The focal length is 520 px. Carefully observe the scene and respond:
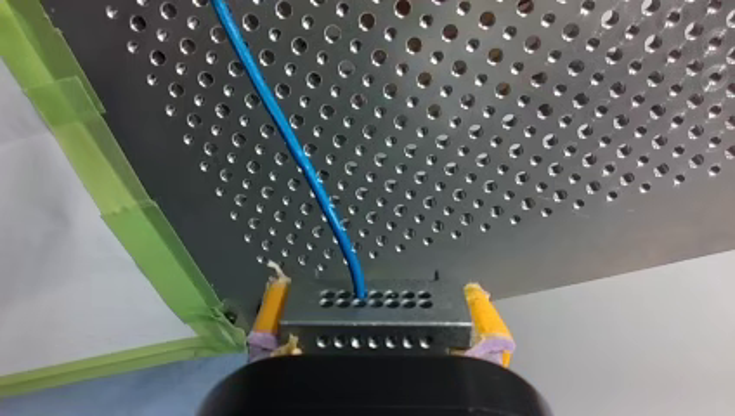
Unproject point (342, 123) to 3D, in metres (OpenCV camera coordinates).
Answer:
(-0.016, -0.059, 0.314)

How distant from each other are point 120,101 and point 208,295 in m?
0.159

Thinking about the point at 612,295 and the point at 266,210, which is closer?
the point at 266,210

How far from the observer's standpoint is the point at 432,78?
11.61 inches

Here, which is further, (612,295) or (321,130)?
(612,295)

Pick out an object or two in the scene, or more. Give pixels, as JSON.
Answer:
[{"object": "cable", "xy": [300, 160]}, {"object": "connector", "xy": [373, 305]}]

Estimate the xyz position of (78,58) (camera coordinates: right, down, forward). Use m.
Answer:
(-0.163, -0.092, 0.293)

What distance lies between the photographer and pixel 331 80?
0.298m

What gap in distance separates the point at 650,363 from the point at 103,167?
1.419 feet

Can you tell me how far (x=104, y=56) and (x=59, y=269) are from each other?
0.178 m

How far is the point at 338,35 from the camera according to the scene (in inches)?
11.25

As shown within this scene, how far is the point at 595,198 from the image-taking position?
332 mm

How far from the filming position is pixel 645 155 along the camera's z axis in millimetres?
314

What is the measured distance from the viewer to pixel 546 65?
0.287m

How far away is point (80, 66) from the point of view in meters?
0.296

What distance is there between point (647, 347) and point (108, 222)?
413 mm

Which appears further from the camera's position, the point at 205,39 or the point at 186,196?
the point at 186,196

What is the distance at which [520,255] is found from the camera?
361 mm
